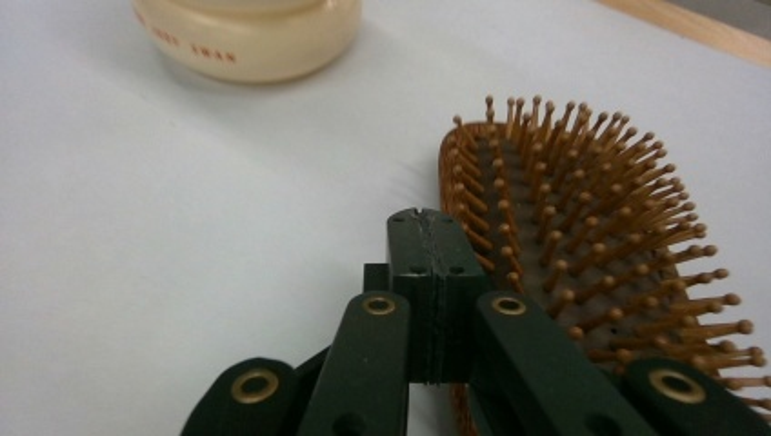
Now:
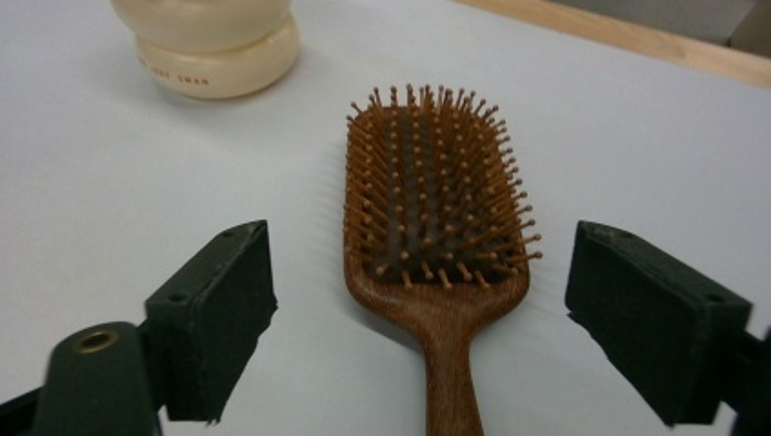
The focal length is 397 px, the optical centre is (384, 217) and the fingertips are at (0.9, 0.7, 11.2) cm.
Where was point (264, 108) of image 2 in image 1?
[310, 100]
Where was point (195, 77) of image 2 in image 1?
[216, 49]
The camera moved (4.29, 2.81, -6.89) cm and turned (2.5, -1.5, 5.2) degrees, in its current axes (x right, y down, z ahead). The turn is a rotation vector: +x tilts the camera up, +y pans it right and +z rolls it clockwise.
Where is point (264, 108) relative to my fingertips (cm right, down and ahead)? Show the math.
In image 1: (310, 100)
Lens distortion: small
Corrected for the turn = (310, 100) rotated by (-2.5, 1.5, -5.2) degrees = (312, 126)
Shift in x = 312 − 264 = 48 px
Pixels from centre = 312 − 384 = -72 px
Depth = (focal length × move right − pixels from centre × move ahead) ÷ shift = (397 × 4.29 − (-72) × (-6.89)) ÷ 48 = (1703.13 − 496.08) ÷ 48 = 1207.05 ÷ 48 = 25.1 cm
Right of the camera = (x − centre x) × depth ÷ focal length = (264 − 384) × 25.1 ÷ 397 = -7.6 cm
Down from the camera = (y − centre y) × depth ÷ focal length = (108 − 217) × 25.1 ÷ 397 = -6.9 cm
Offset = (right, down, depth) − fingertips = (-7.6, -6.9, 25.1) − (0.9, 0.7, 11.2) = (-8.5, -7.6, 13.9) cm
Between the fingers? no
